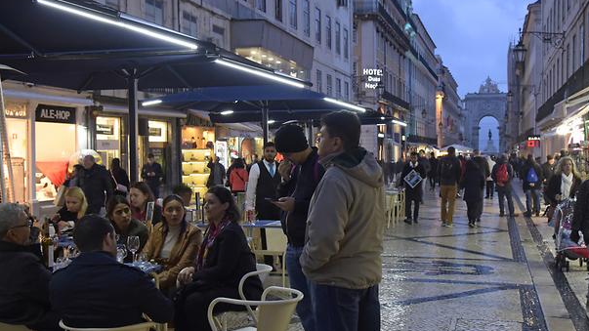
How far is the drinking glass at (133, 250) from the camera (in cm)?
554.3
